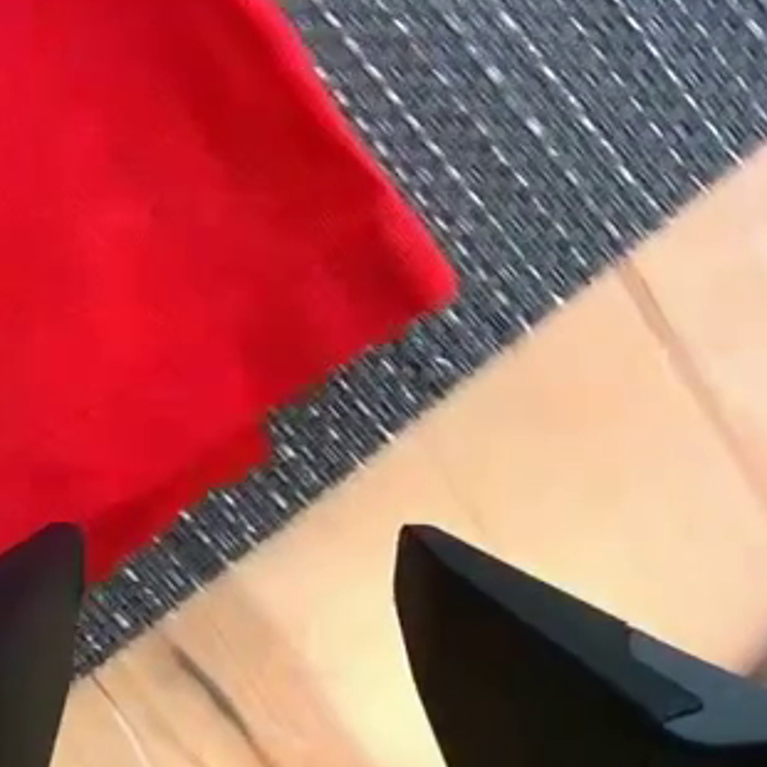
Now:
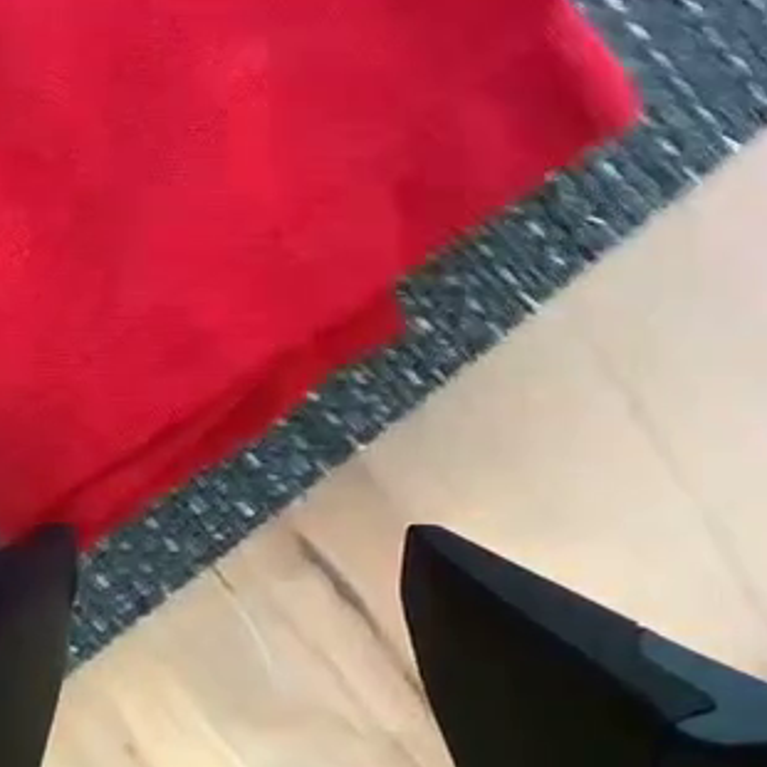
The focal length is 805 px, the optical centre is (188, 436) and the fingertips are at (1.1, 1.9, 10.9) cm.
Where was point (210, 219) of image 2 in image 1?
[86, 355]
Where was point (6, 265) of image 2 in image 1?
out of view
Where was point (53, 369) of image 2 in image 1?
out of view
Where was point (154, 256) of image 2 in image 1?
[33, 387]
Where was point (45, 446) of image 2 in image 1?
out of view
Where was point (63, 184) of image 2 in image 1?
out of view
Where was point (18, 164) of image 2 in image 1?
out of view
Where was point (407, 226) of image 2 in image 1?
[267, 366]
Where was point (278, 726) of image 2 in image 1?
out of view
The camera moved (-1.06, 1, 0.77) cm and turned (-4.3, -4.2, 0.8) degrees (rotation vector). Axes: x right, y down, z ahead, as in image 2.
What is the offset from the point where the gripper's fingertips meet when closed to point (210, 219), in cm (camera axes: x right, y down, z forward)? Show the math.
Match in image 1: (86, 355)
Lens distortion: small
With the camera's turn undone = (86, 355) rotated by (4.3, 4.2, -0.8) degrees = (143, 295)
Parallax in y = 295 - 219 = 76 px
Pixels from centre = 295 - 436 = -141 px
Depth = (focal length * move down - pixels from centre * move ahead) / parallax = (805 * 1 - (-141) * 0.77) / 76 = (805 - (-108.57)) / 76 = 913.57 / 76 = 12.0 cm
Right of the camera = (x - centre x) * depth / focal length = (210 - 188) * 12.0 / 805 = 0.3 cm
Down from the camera = (y - centre y) * depth / focal length = (219 - 436) * 12.0 / 805 = -3.2 cm
From the fingertips = (right, down, depth) - fingertips = (0.3, -3.2, 12.0) - (1.1, 1.9, 10.9) = (-0.8, -5.1, 1.1) cm
Is that point where the fingertips would close? no
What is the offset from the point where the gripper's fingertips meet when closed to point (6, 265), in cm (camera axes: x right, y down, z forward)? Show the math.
Match in image 1: out of view, so can't triangulate
Depth by eye ~ 12.4 cm
Right of the camera = (x - centre x) * depth / focal length = (6 - 188) * 12.4 / 805 = -2.8 cm
Down from the camera = (y - centre y) * depth / focal length = (265 - 436) * 12.4 / 805 = -2.6 cm
From the fingertips = (right, down, depth) - fingertips = (-2.8, -2.6, 12.4) - (1.1, 1.9, 10.9) = (-3.9, -4.5, 1.5) cm
Is that point where the fingertips would close? no
